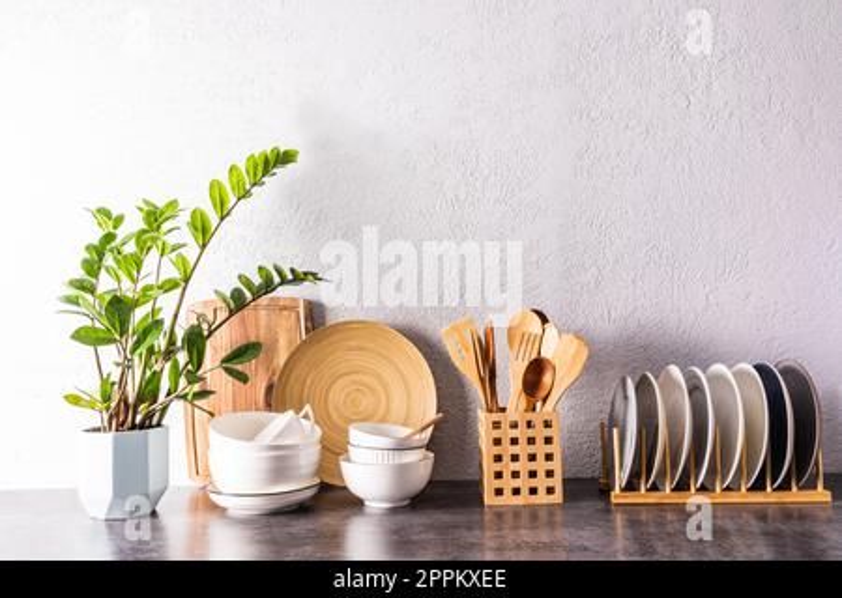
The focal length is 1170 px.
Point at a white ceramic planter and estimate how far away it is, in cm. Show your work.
Position in the image: (122, 471)
Edge pixels: (85, 505), (167, 434)
Span in pixels = sqrt((167 - 85)^2 + (505 - 434)^2) = 108 px
Actual span: about 16.1 cm
Distance from the camera = focal length * actual span / span in pixels = 1170 * 16.1 / 108 = 174.4 cm
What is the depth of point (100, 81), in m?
1.99
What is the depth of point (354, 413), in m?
1.94
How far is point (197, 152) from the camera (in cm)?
198.2
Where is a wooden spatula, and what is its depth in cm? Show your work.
Position in the image: (522, 354)
Edge pixels: (511, 412), (530, 311)
Span in pixels = sqrt((530 - 511)^2 + (412 - 311)^2) = 103 px
Actual span: about 16.2 cm
Distance from the camera = focal length * actual span / span in pixels = 1170 * 16.2 / 103 = 184.0 cm
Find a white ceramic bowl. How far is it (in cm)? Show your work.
Position in the image: (262, 468)
Edge pixels: (210, 469), (317, 464)
Span in pixels = sqrt((317 - 210)^2 + (469 - 464)^2) = 107 px
Actual span: about 15.7 cm
Distance from the camera = focal length * actual span / span in pixels = 1170 * 15.7 / 107 = 171.7 cm
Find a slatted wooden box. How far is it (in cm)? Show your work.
Position in the image: (521, 458)
Edge pixels: (509, 413), (534, 503)
Span in pixels = sqrt((534 - 509)^2 + (503 - 413)^2) = 93 px
Actual span: about 14.2 cm
Distance from the camera = focal length * actual span / span in pixels = 1170 * 14.2 / 93 = 178.6 cm
